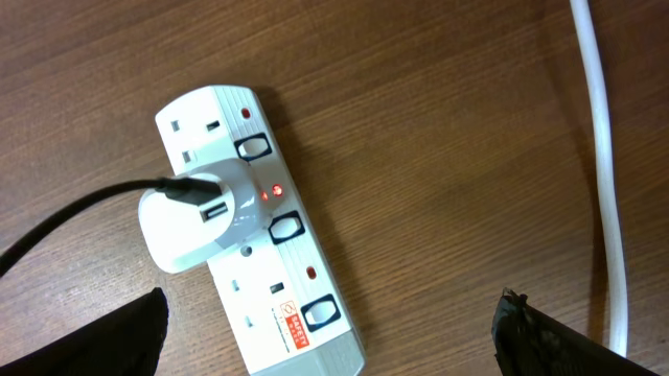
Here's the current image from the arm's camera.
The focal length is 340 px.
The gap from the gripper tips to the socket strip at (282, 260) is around four inches.
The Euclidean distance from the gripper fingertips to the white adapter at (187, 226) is four inches.
